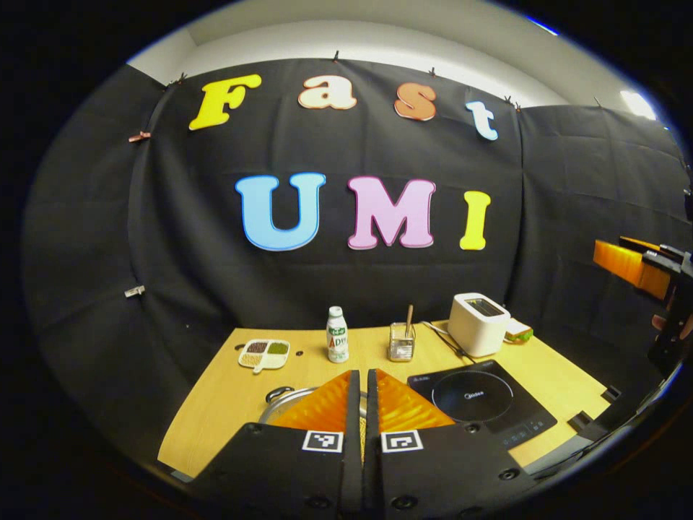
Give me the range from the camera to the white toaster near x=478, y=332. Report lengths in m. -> 0.572
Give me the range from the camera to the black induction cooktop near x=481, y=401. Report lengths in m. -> 0.350
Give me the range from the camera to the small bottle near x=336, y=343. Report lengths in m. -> 0.632
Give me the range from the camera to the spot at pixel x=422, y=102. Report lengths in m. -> 0.786
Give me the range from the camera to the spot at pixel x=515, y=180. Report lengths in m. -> 0.892
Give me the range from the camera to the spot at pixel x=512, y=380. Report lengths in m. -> 0.382
